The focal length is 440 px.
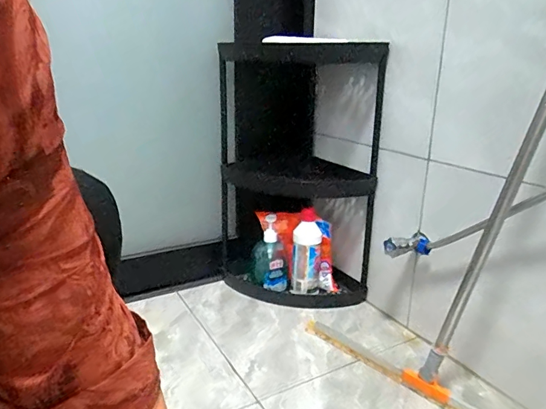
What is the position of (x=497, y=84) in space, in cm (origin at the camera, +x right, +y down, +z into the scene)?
(32.4, -17.4, 62.9)

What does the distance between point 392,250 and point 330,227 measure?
9.45 inches

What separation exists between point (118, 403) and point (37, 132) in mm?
164

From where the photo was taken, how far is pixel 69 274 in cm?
23.5

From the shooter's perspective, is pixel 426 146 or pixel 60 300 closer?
pixel 60 300

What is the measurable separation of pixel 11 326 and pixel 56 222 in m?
0.057

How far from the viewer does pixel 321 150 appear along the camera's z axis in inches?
41.36

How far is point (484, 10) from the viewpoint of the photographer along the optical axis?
0.664m

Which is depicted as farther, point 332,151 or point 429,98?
point 332,151

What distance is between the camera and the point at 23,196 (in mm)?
213

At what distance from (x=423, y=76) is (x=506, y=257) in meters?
0.346

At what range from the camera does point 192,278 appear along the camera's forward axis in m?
1.105

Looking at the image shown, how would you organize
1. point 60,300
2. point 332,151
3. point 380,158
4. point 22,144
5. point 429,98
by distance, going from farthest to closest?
point 332,151
point 380,158
point 429,98
point 60,300
point 22,144

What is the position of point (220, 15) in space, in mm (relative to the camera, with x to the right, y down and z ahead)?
(-114, -406, 938)

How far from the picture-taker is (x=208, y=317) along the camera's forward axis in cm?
92.0

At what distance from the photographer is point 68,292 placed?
0.235m

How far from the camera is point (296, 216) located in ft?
3.346

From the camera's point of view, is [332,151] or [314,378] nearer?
[314,378]

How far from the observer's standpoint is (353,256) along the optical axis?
1011 mm

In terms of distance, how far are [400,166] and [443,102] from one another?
155mm

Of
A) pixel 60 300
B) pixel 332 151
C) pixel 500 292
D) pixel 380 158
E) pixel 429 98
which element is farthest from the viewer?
pixel 332 151

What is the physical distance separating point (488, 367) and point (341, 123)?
56.3cm

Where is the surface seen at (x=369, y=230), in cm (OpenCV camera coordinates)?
(21.3, 5.8, 95.7)
